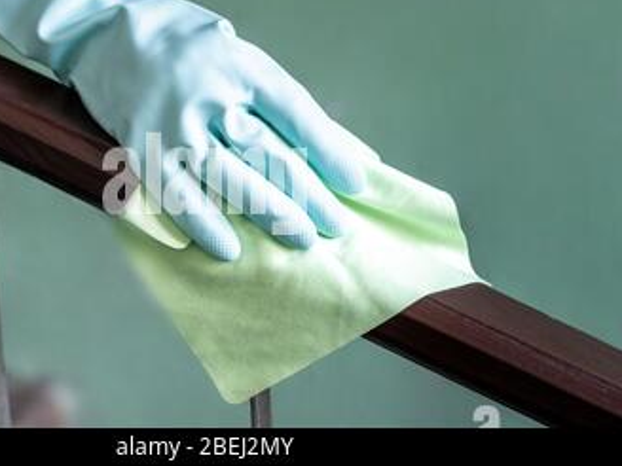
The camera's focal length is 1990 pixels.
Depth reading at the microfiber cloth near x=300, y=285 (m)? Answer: 1.21 metres
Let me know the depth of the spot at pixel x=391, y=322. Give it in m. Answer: 1.17 metres
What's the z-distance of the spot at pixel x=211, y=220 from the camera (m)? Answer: 1.20 metres
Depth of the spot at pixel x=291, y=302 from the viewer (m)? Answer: 1.20 metres
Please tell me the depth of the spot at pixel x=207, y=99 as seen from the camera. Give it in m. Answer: 1.24 metres
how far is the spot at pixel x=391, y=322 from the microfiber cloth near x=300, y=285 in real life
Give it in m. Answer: 0.07 metres
